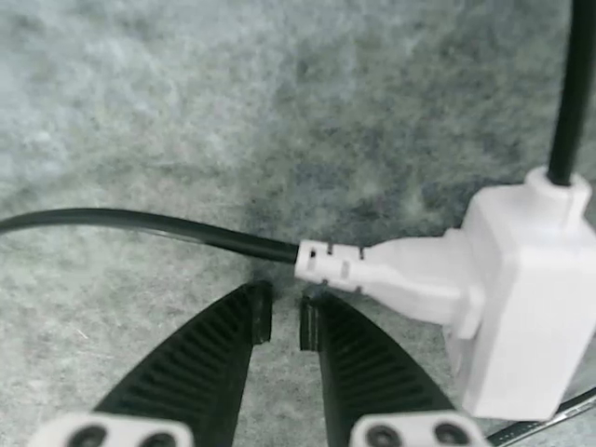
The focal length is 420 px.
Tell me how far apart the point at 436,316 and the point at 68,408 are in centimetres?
14.4

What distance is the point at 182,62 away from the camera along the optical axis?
3.31 inches

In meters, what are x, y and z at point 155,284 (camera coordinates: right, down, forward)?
(-0.043, 0.017, 0.119)

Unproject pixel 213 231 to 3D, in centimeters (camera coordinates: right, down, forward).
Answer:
(-2.2, 0.2, 9.8)

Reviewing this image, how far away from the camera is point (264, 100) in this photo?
87 mm

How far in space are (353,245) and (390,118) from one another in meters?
0.034

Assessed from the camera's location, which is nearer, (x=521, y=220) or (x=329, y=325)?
(x=521, y=220)

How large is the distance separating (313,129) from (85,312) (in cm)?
9.1

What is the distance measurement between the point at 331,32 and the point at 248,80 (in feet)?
0.062

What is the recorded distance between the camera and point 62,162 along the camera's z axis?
0.099 meters

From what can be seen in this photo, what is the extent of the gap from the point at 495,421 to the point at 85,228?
0.483 feet

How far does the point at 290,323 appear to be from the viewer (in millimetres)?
124

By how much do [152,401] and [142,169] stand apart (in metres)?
0.051

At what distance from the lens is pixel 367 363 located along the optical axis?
3.63 inches

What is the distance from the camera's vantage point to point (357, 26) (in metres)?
0.078

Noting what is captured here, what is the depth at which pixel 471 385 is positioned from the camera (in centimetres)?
9.6

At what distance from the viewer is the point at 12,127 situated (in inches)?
3.71

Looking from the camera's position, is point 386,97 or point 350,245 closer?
point 386,97

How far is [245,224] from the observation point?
105 millimetres

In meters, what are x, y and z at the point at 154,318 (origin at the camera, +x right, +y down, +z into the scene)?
(-0.046, 0.029, 0.127)
